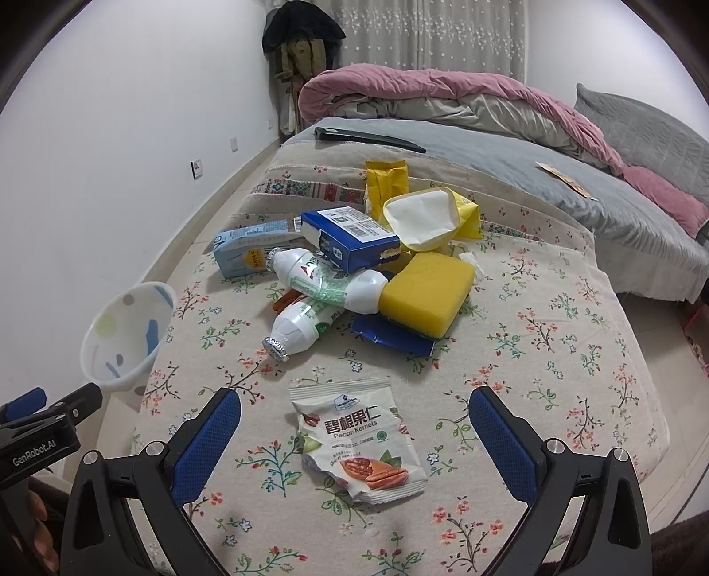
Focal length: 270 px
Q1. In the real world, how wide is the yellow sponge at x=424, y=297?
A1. 2.3 in

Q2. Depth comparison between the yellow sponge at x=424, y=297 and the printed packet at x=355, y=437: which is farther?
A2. the yellow sponge

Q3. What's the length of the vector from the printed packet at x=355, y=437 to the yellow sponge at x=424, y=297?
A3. 4.7 in

